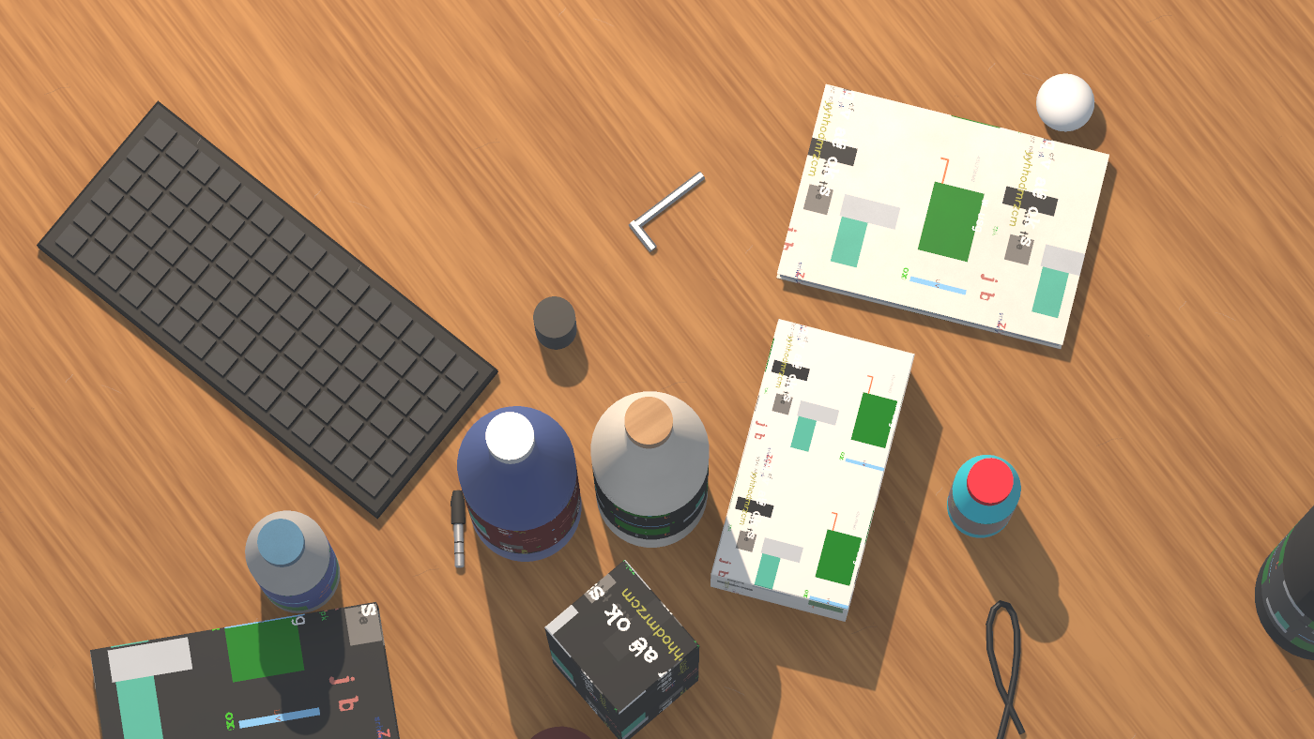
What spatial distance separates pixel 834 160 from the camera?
3.244 m

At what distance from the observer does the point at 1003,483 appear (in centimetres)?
310.7

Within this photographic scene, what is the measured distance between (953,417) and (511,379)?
0.302 m

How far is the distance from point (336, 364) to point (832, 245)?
34.7 cm

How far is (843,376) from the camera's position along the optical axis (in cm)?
316.8

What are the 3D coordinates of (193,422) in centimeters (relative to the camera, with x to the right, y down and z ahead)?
(-31.6, 3.6, 323.1)

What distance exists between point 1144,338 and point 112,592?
72.4 cm

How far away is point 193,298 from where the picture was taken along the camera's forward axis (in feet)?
10.594

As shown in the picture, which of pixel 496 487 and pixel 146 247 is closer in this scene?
pixel 496 487

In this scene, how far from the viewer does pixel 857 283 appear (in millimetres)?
3229

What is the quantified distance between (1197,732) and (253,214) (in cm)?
73.1

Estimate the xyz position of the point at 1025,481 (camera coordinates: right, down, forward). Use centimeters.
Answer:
(25.0, 7.6, 322.1)

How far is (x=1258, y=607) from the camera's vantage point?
319.5 centimetres

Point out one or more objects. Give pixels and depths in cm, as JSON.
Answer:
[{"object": "cylinder", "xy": [555, 323], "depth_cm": 319.7}, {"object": "bottle", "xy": [650, 468], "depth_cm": 299.2}]

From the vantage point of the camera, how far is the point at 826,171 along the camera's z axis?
10.639 ft

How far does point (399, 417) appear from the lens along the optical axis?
10.545 ft

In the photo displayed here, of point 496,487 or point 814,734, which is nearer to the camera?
point 496,487
